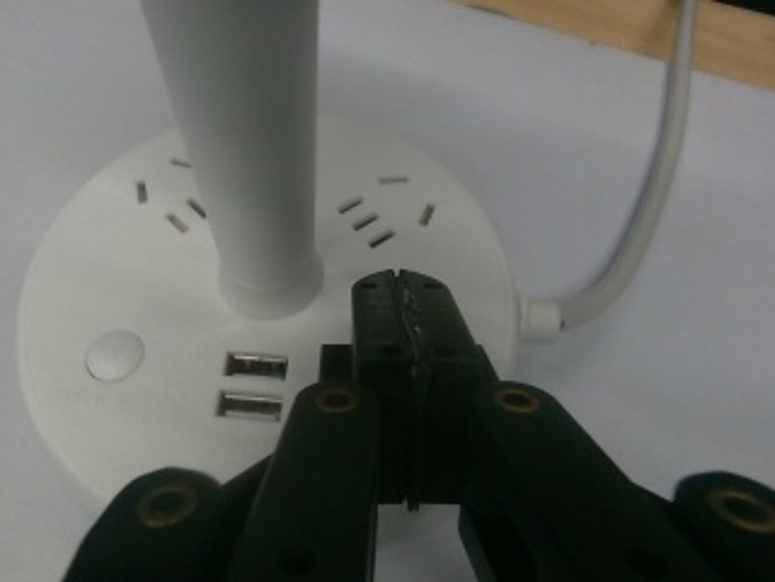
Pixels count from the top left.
Q: Suppose a robot must pull the round button @ (117, 355), not push it, so it ends up further off-centre in the image. Which side of the round button @ (117, 355) should the gripper hold, left or right?
A: left
Q: Suppose the lens faces south horizontally: is the round button @ (117, 355) more to the west or east of the image centre?
A: east
